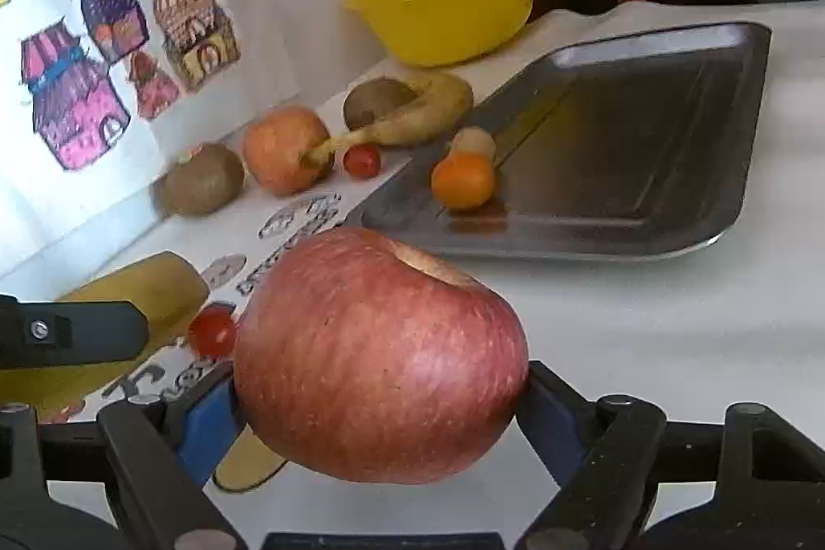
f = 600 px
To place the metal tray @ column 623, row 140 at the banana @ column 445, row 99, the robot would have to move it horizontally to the left in the image.
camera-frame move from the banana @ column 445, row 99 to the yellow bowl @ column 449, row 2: 1.7 cm right, 11.6 cm up and 10.9 cm forward
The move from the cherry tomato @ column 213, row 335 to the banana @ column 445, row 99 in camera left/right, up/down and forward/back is 12.1 cm right, 13.7 cm up and 13.7 cm forward.
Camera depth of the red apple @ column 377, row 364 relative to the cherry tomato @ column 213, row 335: closer.
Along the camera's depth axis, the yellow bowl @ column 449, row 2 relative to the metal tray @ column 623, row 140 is farther.
